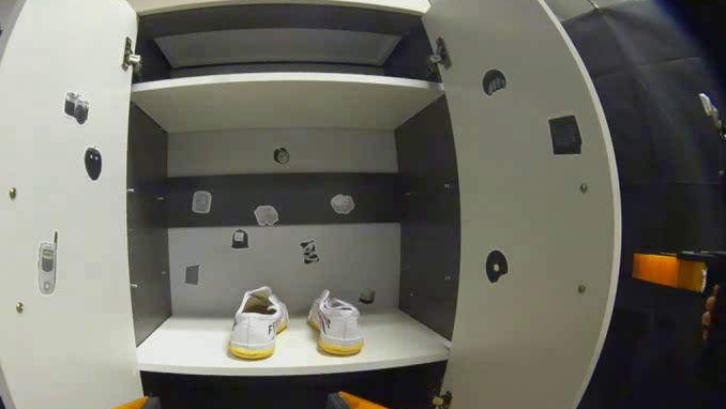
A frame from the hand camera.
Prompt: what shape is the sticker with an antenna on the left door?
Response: it's a tall, narrow rounded rectangle with a thin stick poking up from the top.

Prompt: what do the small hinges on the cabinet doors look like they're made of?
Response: shiny metal

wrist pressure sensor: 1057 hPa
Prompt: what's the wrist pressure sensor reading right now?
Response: 1057 hPa

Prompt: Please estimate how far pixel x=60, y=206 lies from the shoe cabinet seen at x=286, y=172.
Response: 48.2 cm

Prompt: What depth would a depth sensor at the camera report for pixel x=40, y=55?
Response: 16.5 cm

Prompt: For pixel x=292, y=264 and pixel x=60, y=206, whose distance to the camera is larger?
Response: Pixel x=292, y=264

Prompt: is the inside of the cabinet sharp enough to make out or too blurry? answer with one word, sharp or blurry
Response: sharp

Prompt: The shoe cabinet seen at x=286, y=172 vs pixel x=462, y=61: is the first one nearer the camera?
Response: Nope

